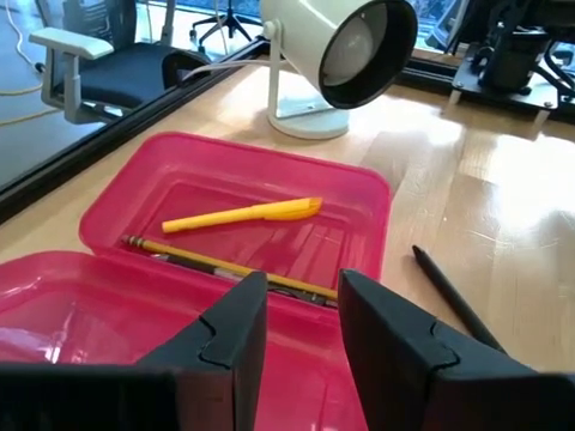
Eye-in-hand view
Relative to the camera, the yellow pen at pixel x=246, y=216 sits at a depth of 33cm.
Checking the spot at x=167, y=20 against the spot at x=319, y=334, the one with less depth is the spot at x=319, y=334.
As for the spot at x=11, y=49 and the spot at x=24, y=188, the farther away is the spot at x=11, y=49.
